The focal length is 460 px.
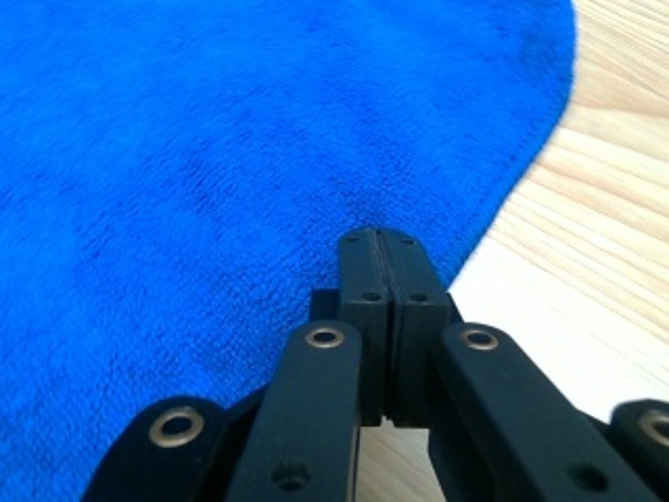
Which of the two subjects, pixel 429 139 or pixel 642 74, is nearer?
pixel 429 139

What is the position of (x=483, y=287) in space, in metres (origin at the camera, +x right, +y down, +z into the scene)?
(0.038, 0.009, 0.116)

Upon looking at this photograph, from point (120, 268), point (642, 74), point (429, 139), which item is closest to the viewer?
point (120, 268)

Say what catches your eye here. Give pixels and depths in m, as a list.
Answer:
- towel [157, 157]: 0.129 m

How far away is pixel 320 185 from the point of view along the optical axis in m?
0.123

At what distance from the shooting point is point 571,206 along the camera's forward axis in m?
0.128

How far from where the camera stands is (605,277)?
11.8 centimetres

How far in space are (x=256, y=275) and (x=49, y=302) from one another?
0.152 feet

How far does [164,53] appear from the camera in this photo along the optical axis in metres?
0.157

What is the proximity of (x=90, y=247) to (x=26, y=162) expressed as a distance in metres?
0.042

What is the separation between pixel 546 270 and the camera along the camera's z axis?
0.118m

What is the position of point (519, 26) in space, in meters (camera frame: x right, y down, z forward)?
(0.067, -0.082, 0.164)

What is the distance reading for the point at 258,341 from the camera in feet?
0.320

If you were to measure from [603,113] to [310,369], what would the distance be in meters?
0.136

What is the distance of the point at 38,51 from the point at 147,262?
0.109m

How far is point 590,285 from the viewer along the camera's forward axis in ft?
0.383

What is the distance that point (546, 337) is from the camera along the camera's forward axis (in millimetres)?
110

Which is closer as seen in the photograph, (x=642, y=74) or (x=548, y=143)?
(x=548, y=143)
